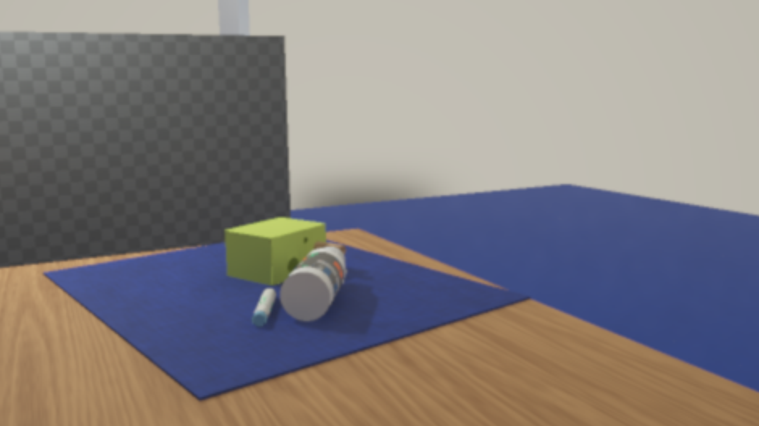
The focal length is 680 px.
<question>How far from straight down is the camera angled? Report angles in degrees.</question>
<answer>80</answer>
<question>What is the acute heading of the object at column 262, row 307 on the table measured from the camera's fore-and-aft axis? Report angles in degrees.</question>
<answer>2</answer>
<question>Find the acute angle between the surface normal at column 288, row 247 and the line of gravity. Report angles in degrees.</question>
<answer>90</answer>
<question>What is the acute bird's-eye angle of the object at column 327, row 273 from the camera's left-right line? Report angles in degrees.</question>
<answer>84</answer>
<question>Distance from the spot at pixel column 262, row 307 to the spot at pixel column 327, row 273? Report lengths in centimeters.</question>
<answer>6</answer>
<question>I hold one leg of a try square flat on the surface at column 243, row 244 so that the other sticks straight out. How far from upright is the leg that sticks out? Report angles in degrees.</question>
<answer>90</answer>
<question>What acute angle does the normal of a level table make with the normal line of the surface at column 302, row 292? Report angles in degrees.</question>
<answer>90</answer>
